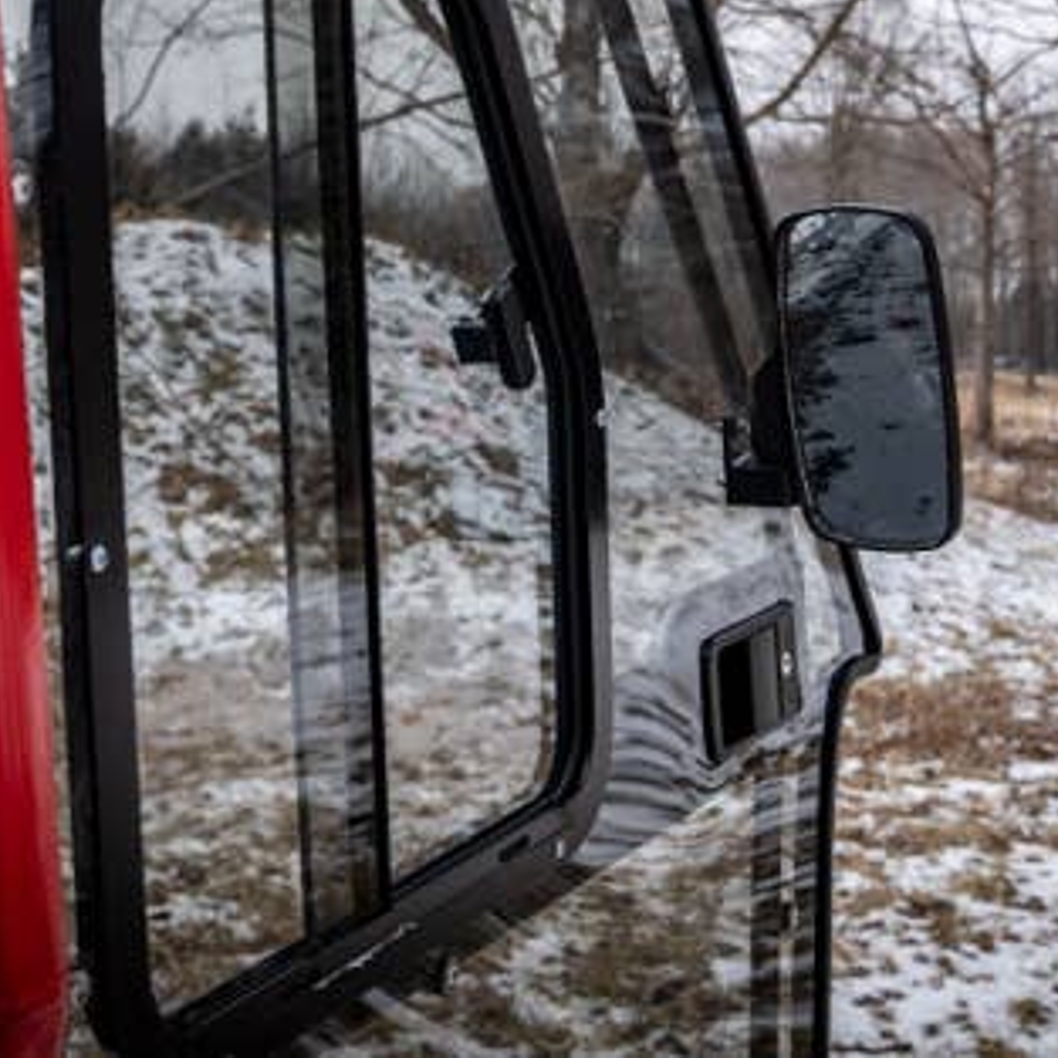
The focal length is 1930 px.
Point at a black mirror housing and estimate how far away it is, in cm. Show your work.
Pixel: (863, 380)
Edge pixels: (843, 207), (883, 549)
Size in pixels = sqrt((883 - 843)^2 + (549 - 207)^2) = 344 px
Physical size: about 21.6 cm
Depth = focal length * physical size / size in pixels = 1930 * 21.6 / 344 = 121.2 cm
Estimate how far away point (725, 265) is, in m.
1.361
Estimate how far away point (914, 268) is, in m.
1.205
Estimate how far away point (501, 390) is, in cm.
119.4
